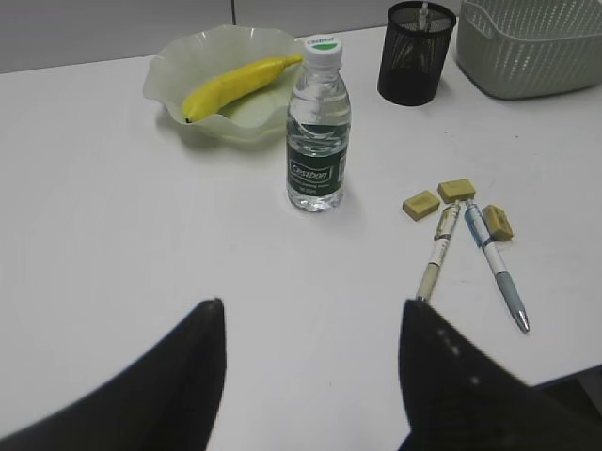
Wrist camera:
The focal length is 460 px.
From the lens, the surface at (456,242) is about 44.7 centimeters away.
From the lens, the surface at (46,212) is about 46.5 centimeters away.
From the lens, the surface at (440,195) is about 48.8 centimeters away.
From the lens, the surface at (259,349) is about 37.0 centimeters away.
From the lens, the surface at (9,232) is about 44.7 centimeters away.
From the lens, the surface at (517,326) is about 38.9 centimeters away.
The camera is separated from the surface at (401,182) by 50.1 centimeters.
